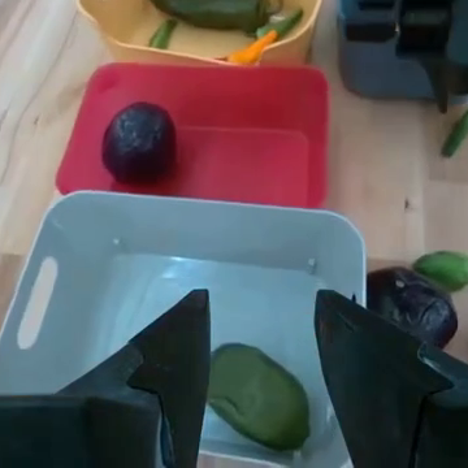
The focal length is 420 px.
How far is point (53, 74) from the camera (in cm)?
43.0
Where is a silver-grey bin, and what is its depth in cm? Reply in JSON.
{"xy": [77, 267], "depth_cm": 29.3}
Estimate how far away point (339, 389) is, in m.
0.09
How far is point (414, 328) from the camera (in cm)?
23.7
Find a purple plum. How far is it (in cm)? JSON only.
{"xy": [138, 141], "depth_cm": 31.6}
